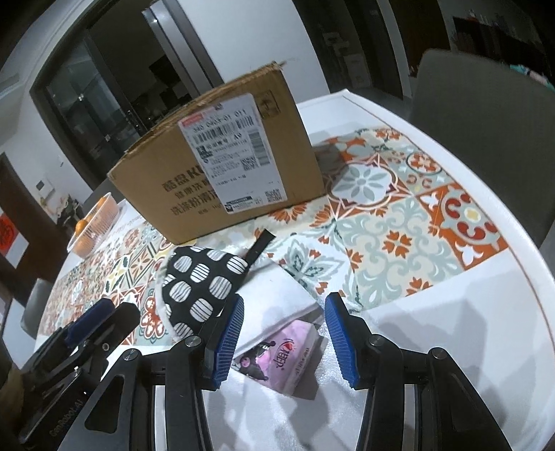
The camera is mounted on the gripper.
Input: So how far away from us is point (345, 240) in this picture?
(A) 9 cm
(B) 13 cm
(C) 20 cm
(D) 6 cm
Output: C
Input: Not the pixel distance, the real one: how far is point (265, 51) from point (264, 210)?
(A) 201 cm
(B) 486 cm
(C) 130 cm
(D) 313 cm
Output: C
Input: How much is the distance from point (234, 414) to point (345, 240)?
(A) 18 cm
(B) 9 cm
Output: A
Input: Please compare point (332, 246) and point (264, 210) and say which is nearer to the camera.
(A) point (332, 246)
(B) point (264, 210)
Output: A
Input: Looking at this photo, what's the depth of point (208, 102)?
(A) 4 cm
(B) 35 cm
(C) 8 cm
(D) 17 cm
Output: D
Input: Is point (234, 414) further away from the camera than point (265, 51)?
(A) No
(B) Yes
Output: A
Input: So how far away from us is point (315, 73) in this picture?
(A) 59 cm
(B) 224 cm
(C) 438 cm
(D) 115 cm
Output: D
